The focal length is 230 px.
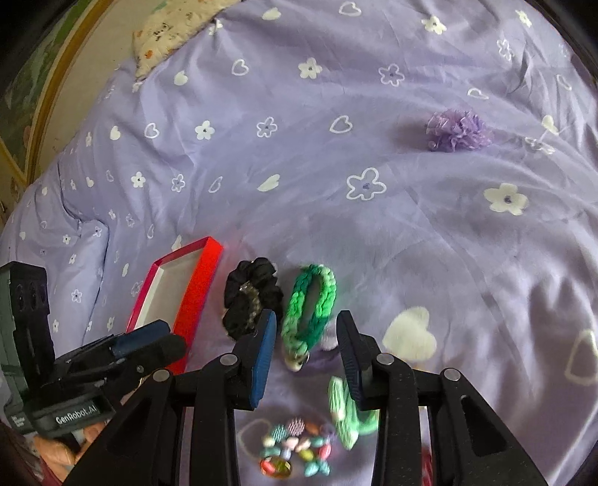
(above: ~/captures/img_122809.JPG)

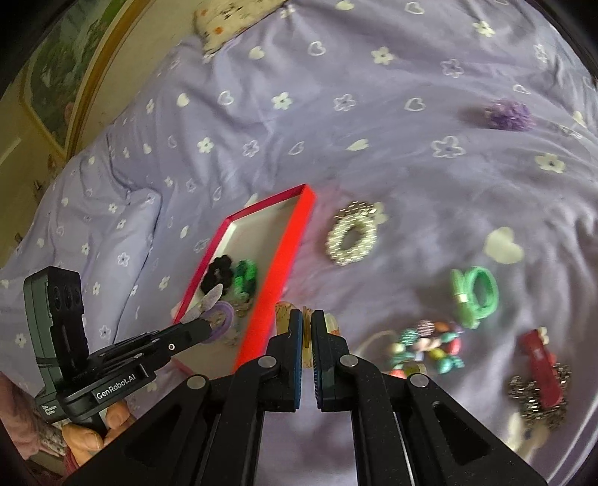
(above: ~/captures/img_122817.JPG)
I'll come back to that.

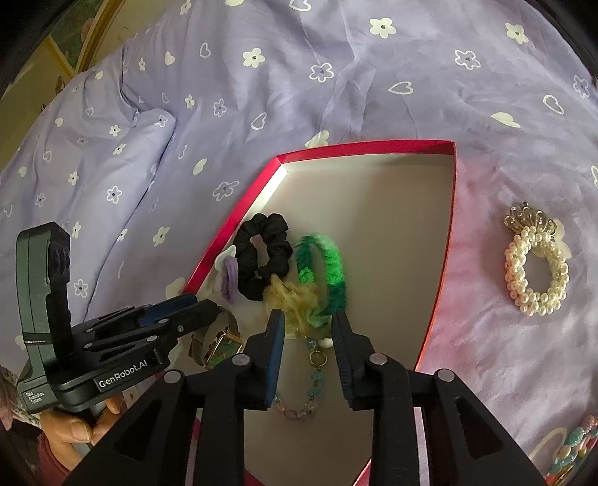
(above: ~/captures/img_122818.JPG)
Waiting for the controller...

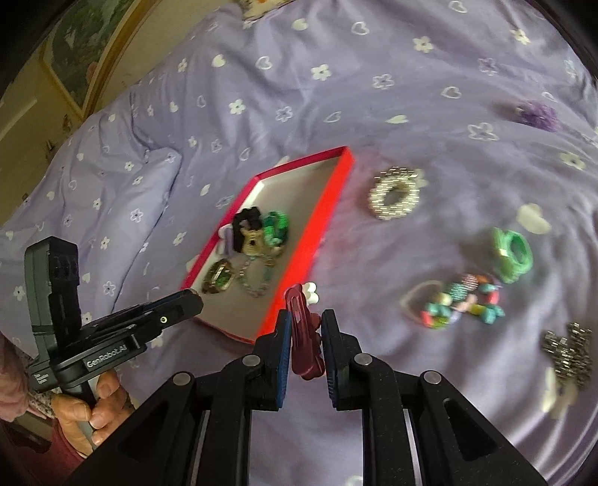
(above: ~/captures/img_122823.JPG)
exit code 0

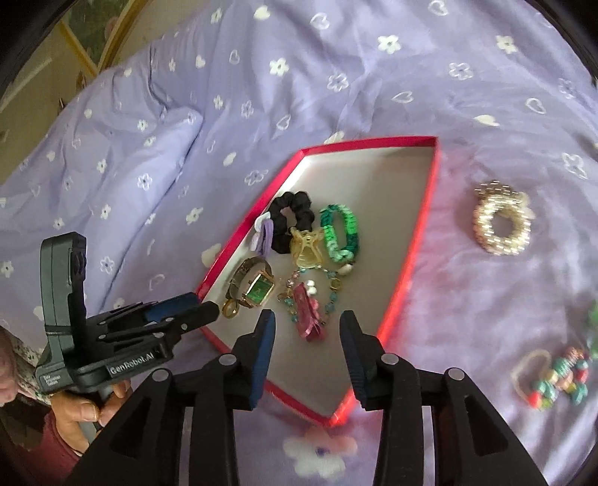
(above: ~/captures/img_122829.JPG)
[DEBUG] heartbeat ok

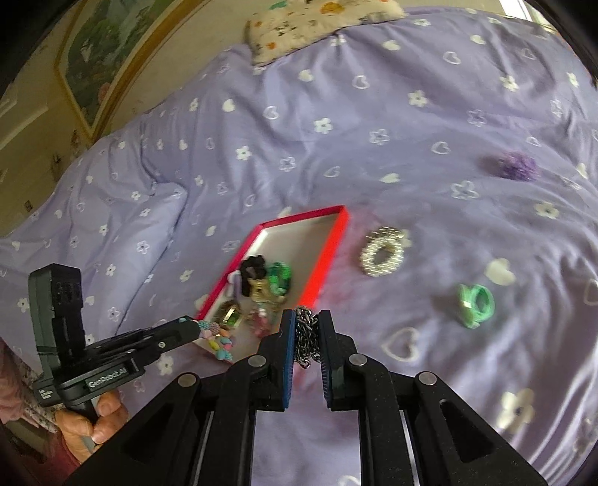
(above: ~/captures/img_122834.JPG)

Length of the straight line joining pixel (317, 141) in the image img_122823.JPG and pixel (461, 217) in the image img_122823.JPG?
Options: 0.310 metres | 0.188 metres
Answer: 0.310 metres
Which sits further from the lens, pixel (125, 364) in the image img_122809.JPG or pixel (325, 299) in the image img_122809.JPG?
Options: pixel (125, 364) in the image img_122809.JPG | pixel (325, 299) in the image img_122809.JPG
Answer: pixel (325, 299) in the image img_122809.JPG
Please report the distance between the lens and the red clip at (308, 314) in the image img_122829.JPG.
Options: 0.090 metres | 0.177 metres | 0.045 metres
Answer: 0.177 metres
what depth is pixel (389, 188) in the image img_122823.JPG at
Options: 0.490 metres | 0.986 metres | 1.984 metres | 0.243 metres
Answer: 0.243 metres
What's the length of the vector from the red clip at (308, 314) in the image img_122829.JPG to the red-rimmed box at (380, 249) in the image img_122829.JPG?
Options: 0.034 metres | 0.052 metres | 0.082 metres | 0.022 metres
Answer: 0.082 metres
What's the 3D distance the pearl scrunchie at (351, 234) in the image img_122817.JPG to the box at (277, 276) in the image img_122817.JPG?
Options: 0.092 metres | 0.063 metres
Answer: 0.092 metres
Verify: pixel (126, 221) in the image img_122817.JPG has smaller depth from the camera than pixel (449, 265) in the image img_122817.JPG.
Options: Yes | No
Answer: No
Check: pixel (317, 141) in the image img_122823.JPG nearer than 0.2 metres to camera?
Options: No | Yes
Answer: No
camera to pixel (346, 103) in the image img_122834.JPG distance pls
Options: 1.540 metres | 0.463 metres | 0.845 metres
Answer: 0.463 metres
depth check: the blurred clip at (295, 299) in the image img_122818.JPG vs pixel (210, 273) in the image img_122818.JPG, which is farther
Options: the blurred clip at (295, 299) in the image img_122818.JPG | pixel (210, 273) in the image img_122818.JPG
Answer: pixel (210, 273) in the image img_122818.JPG
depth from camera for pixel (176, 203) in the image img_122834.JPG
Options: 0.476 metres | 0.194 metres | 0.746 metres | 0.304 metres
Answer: 0.746 metres
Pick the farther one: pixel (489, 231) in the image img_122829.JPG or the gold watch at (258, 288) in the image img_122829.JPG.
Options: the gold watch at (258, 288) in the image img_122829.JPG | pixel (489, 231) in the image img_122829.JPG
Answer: the gold watch at (258, 288) in the image img_122829.JPG
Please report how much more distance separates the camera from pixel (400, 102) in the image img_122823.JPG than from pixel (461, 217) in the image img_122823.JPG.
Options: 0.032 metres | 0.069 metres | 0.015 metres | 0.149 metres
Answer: 0.149 metres
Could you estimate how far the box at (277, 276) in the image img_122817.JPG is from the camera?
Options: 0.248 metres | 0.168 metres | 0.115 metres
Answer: 0.248 metres
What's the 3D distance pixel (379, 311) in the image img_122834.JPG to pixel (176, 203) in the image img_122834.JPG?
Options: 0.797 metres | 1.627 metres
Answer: 0.797 metres
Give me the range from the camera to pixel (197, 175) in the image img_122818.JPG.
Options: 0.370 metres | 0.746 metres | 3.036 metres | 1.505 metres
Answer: 0.370 metres
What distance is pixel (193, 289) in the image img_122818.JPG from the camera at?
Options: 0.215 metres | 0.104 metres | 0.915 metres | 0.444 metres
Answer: 0.215 metres
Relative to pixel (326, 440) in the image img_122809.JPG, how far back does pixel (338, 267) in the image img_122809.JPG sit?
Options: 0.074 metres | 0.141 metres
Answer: 0.074 metres
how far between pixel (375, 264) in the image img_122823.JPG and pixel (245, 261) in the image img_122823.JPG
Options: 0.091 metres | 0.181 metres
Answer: 0.181 metres
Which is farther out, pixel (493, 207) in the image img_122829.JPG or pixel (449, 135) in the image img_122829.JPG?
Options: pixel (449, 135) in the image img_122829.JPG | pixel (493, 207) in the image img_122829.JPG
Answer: pixel (449, 135) in the image img_122829.JPG
